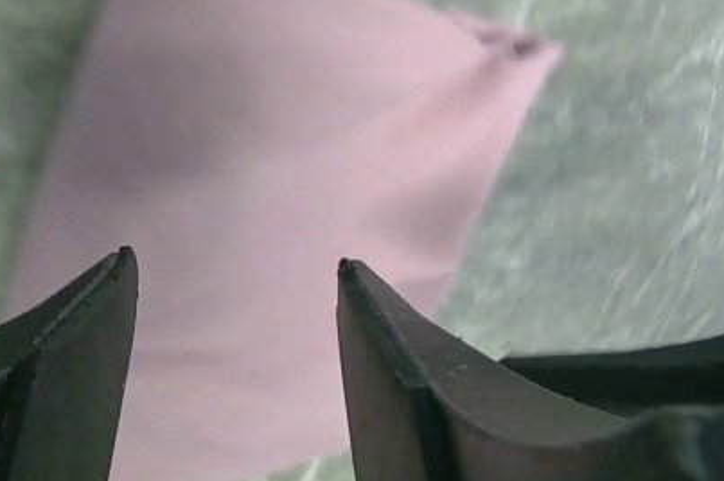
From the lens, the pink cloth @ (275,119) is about 24.7 cm away.
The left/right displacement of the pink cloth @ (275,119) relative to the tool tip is 0.9 cm to the right.
